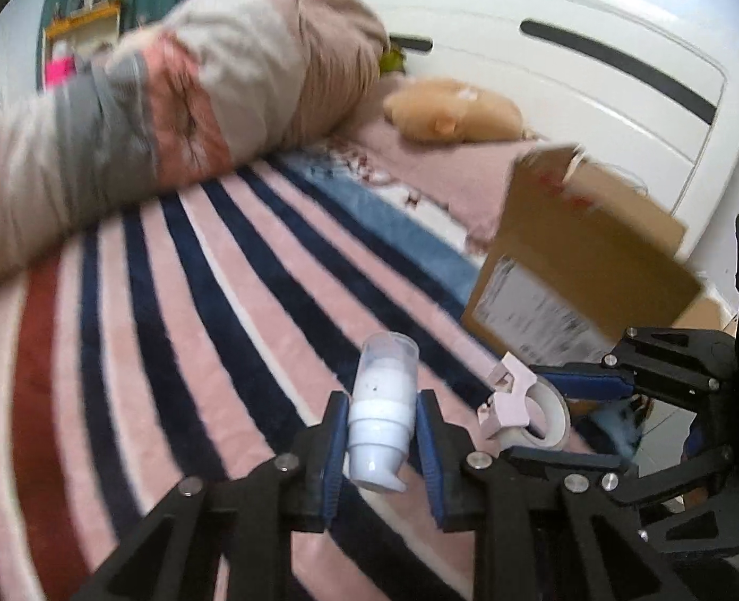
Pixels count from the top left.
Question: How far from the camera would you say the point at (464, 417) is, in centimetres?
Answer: 23.4 centimetres.

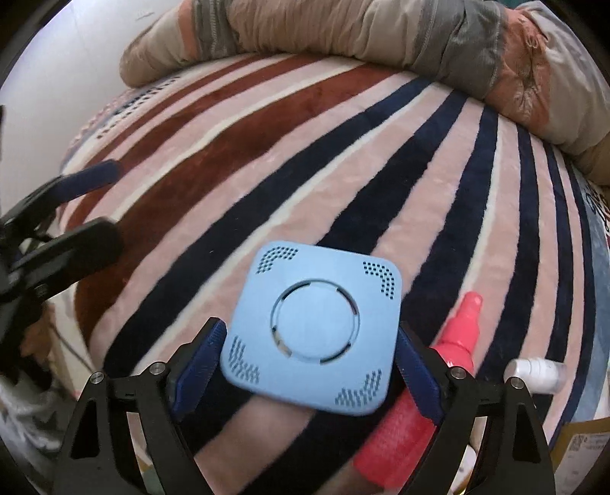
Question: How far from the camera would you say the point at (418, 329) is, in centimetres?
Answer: 12.2 centimetres.

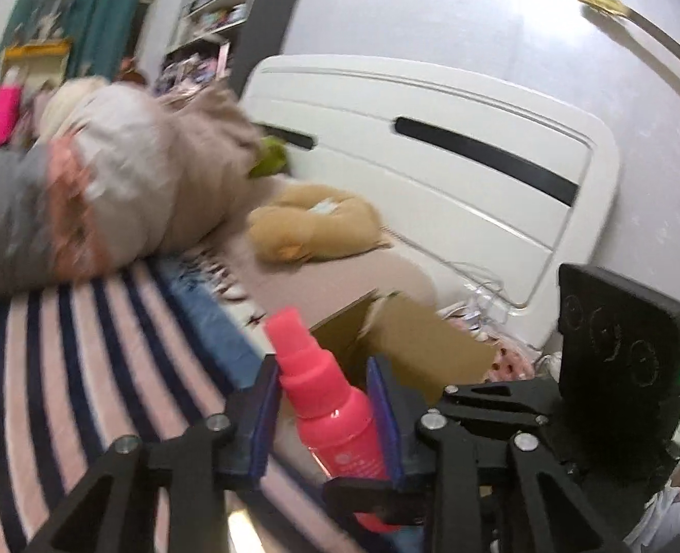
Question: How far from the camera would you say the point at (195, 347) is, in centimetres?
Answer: 43.3 centimetres.

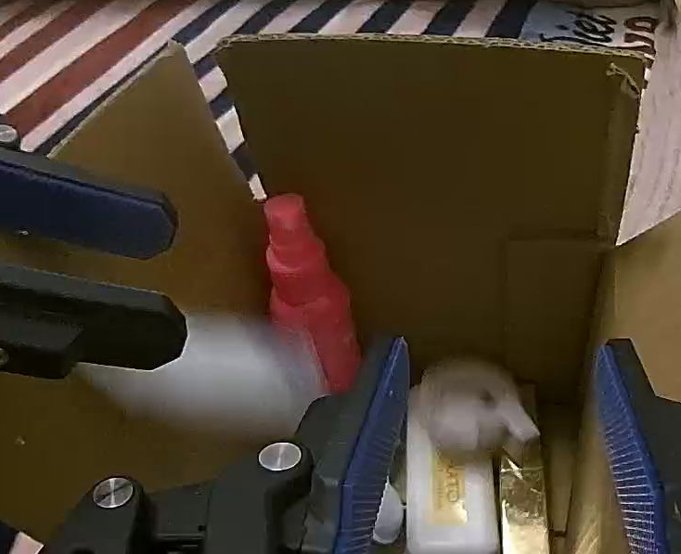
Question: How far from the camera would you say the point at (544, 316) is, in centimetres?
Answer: 20.3 centimetres.

